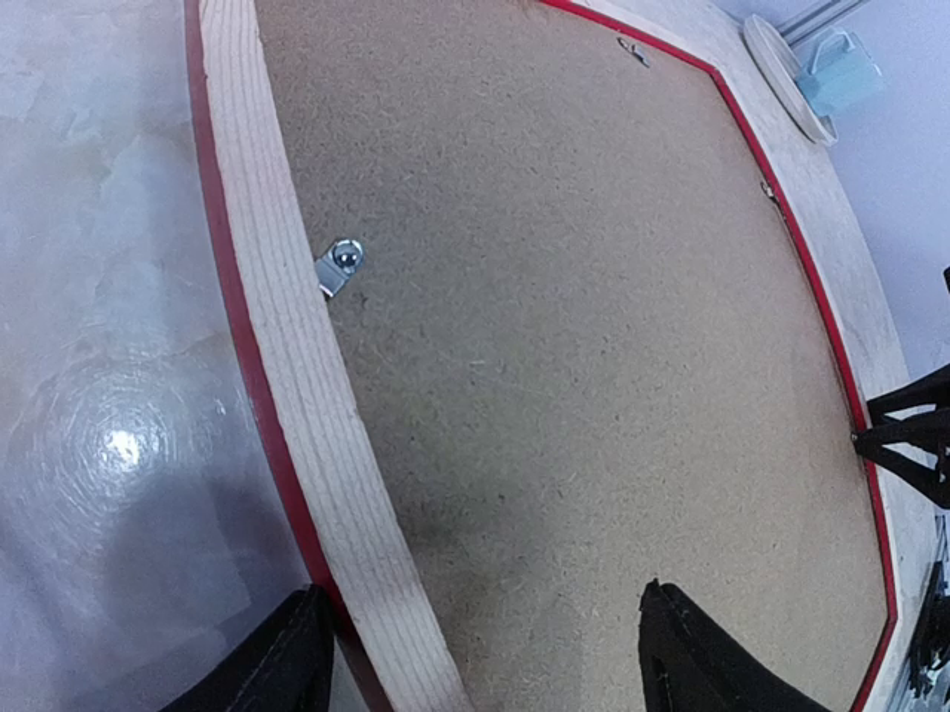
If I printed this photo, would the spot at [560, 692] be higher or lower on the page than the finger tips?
lower
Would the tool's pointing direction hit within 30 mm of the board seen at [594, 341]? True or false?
false
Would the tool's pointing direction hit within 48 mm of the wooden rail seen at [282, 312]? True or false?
false
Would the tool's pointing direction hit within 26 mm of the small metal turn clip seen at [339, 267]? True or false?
false
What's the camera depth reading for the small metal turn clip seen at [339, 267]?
118 mm
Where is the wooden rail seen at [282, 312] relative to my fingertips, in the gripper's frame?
left 40 mm, up 51 mm and forward 32 mm
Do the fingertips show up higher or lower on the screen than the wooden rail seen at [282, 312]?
lower
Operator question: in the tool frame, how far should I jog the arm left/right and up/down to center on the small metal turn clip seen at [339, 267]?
left 33 mm and up 54 mm
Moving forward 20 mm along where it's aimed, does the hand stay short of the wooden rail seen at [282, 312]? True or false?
true
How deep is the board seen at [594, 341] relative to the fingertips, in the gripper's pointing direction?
80 mm
